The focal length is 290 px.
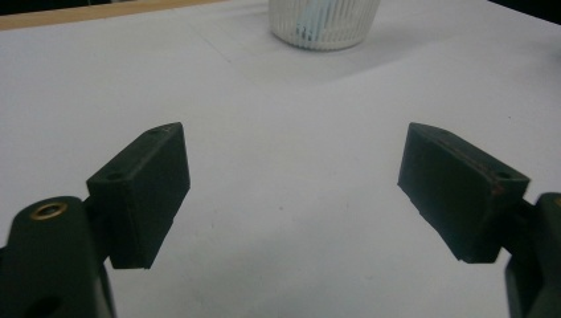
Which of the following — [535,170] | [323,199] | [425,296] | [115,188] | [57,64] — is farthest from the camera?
[57,64]

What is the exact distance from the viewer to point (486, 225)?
71mm

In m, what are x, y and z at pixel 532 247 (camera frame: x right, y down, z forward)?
(0.055, 0.019, 0.063)

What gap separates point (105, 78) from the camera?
0.829 ft

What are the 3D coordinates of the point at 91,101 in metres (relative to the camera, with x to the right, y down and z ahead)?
(-0.152, -0.047, 0.230)

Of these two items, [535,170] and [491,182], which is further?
[535,170]

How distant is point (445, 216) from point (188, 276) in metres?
0.120

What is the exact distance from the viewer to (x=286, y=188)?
0.189 metres

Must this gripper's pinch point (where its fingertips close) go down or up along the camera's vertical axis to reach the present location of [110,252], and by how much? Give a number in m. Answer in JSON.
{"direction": "down", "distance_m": 0.029}

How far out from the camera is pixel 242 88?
26.3 centimetres

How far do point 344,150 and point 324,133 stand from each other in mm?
23

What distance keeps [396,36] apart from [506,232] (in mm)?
373

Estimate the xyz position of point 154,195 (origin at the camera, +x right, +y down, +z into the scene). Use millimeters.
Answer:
(-35, 10, 80)

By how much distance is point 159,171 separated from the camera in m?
0.084

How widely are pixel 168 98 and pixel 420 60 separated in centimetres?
28.5

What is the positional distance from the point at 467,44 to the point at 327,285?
40.4 centimetres

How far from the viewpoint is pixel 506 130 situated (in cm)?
25.9

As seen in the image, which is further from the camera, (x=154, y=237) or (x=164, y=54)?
(x=164, y=54)

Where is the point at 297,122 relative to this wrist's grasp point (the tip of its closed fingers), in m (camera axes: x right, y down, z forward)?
(0.009, -0.026, 0.129)

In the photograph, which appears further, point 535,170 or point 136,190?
point 535,170

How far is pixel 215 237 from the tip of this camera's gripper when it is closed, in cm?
8.2

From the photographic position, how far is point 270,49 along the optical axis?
0.319 metres

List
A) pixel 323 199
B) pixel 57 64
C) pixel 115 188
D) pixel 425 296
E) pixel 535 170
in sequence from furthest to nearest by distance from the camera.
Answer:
pixel 57 64, pixel 535 170, pixel 323 199, pixel 425 296, pixel 115 188

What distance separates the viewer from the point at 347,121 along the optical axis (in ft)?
0.803

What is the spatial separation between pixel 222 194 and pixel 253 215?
0.025m

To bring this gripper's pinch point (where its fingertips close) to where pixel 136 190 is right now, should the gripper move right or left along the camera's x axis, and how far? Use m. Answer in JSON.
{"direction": "left", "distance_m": 0.041}

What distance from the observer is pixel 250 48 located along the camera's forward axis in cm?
31.8
